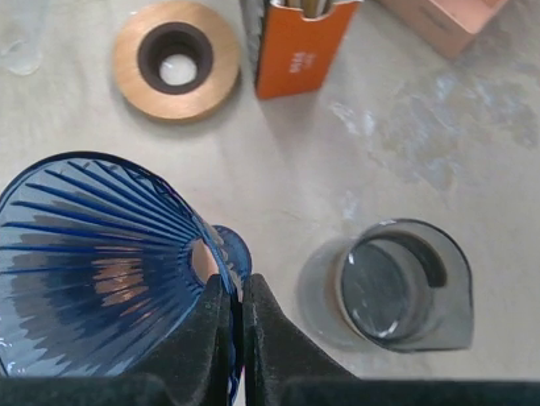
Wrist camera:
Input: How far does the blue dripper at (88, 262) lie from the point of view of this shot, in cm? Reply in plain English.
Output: Estimated at 18.4 cm.
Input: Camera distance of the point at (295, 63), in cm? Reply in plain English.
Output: The point at (295, 63) sits about 37.3 cm away.
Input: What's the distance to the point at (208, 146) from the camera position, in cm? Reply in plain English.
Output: Roughly 42.1 cm.
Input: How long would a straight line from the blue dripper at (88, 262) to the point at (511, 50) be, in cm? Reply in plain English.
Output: Looks like 41.3 cm.
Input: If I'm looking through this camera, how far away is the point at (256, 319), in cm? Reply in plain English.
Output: The point at (256, 319) sits about 10.5 cm away.
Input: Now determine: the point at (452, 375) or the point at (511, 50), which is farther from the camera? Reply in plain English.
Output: Probably the point at (511, 50).
